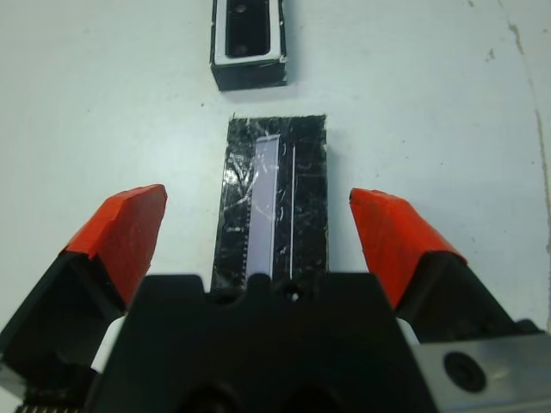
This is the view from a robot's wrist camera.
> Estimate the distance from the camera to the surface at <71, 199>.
148 millimetres
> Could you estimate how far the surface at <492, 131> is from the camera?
144 millimetres
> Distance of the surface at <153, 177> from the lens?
149 millimetres
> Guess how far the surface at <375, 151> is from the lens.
147 millimetres
